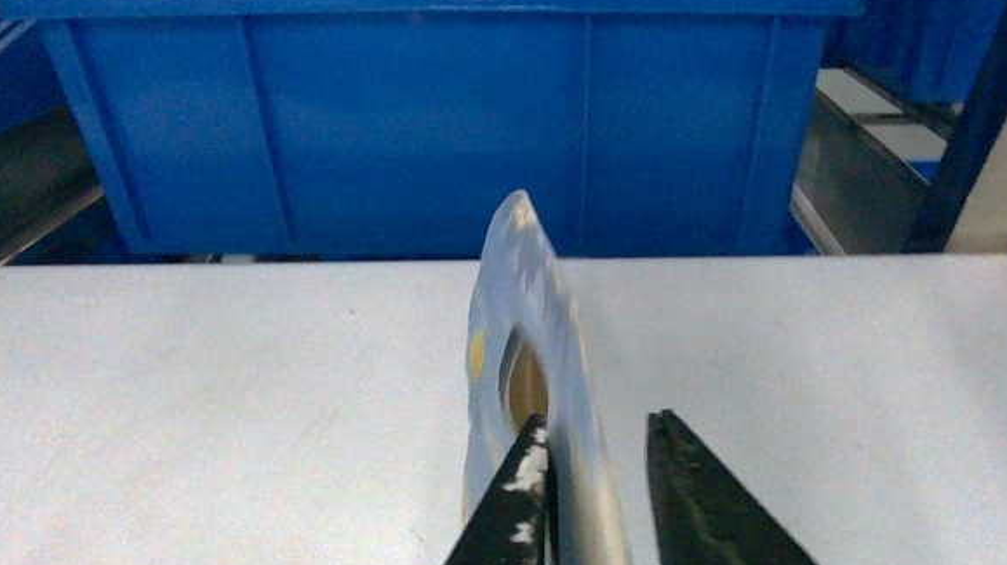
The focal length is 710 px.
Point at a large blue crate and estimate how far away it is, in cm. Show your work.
Position in the image: (336, 96)
Edge pixels: (69, 92), (813, 86)
Size in pixels = √((813 − 69)² + (92 − 86)²) = 744 px
Physical size ≈ 42.8 cm
Depth = focal length × physical size / size in pixels = 710 × 42.8 / 744 = 40.8 cm
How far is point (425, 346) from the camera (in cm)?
33.1
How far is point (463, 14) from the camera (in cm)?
37.0
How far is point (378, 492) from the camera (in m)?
0.271
